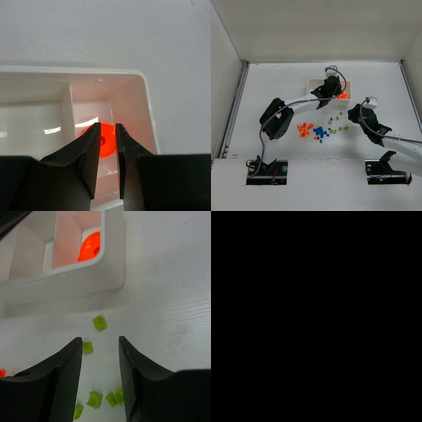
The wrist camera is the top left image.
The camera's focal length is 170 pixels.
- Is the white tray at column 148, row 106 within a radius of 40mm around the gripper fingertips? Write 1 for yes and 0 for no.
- 0
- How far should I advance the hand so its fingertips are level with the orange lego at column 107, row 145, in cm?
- Looks like 2.5cm.
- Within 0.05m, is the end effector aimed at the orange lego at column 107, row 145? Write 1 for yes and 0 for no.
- 0
